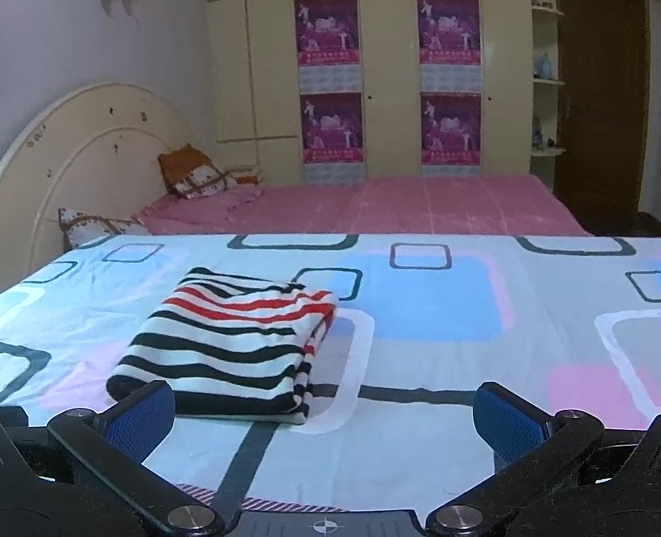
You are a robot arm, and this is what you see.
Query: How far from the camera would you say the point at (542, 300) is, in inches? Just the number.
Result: 24.4
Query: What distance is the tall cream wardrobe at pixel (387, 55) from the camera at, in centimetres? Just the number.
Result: 256.3
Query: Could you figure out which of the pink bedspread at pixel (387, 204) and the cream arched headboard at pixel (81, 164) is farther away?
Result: pink bedspread
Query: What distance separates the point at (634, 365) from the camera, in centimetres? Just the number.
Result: 45.2
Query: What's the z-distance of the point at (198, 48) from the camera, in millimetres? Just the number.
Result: 2470
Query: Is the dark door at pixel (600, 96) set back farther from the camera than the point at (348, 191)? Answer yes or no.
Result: yes
